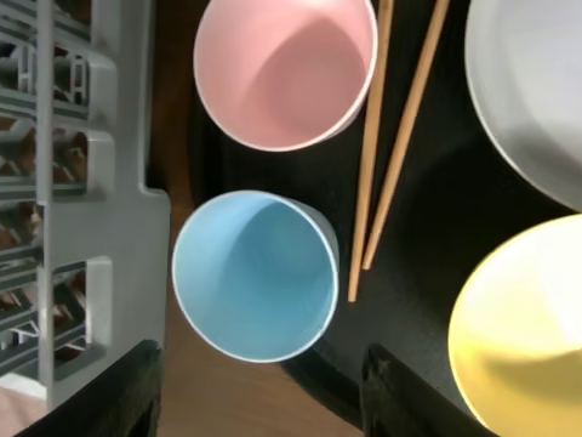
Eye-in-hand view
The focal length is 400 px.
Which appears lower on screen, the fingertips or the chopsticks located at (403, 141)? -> The fingertips.
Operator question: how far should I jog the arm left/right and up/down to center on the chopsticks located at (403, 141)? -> Right: 8.1 centimeters and up: 1.8 centimeters.
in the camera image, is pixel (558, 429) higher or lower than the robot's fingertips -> Lower.
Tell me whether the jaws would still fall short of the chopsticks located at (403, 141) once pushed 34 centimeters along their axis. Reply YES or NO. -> NO.
